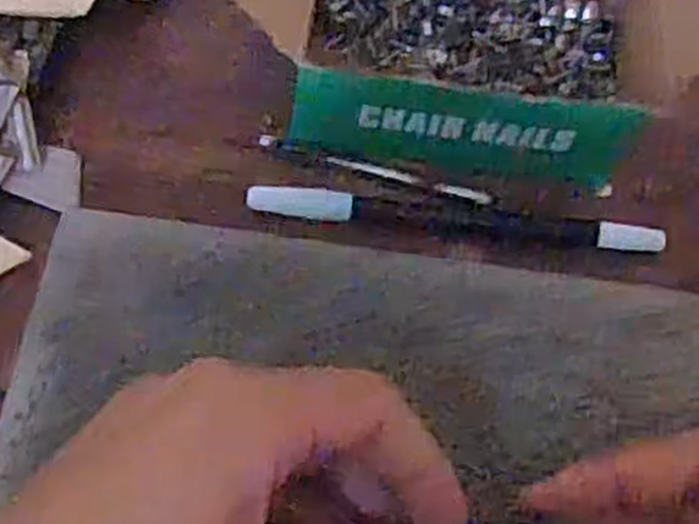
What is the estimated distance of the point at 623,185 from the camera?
13.71 inches

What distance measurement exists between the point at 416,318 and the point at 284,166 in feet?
0.254

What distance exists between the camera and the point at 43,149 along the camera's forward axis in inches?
13.19

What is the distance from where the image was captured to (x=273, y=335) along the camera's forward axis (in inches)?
11.81

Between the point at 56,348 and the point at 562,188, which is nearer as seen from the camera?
the point at 56,348

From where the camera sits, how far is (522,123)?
0.343m

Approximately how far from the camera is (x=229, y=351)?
0.299m

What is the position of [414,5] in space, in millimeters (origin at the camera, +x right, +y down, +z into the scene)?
(24, -97, 364)

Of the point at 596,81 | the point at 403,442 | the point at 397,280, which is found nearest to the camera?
the point at 403,442

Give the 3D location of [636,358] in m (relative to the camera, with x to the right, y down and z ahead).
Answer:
(0.093, 0.032, 0.315)

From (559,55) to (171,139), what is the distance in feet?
0.477

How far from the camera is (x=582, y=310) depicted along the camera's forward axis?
0.324m

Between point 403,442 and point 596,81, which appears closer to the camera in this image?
point 403,442

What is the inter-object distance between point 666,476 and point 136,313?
16.5 centimetres

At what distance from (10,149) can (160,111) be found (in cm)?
5.7

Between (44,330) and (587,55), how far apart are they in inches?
8.68

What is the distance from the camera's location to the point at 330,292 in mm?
313

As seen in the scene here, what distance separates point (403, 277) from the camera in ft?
1.060

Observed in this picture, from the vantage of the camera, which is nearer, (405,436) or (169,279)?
(405,436)

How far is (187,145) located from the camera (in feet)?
1.139

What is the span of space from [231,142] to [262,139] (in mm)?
11

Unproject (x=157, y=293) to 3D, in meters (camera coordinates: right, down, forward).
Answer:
(-0.064, 0.011, 0.307)

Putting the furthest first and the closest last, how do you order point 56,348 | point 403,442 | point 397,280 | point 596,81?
point 596,81, point 397,280, point 56,348, point 403,442
